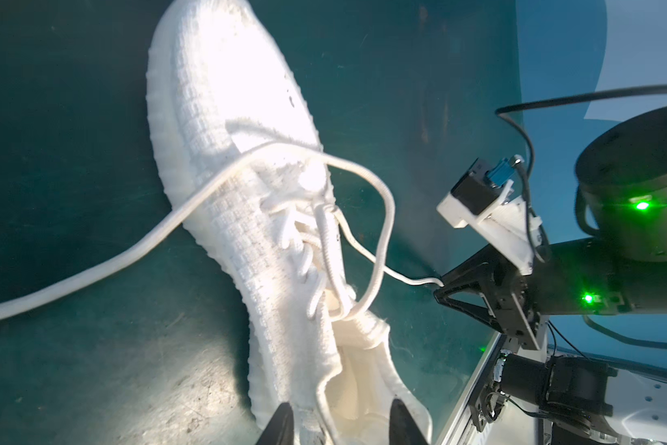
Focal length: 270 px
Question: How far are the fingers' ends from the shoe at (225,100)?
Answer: 12.8 cm

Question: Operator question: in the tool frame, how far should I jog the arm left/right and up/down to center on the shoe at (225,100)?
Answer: 5.0 cm to the left, 9.0 cm up

